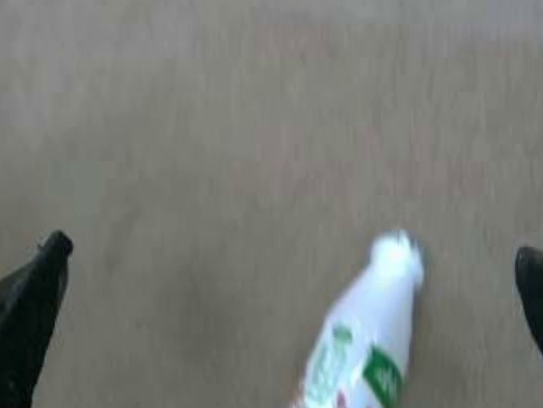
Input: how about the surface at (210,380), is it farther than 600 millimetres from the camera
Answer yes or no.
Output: no
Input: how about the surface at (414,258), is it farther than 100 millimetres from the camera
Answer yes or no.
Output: yes
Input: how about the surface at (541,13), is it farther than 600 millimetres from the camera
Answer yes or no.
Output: no
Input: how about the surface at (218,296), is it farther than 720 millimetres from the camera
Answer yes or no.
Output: no
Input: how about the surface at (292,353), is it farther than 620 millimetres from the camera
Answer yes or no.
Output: no
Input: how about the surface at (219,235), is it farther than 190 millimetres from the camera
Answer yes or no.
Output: yes
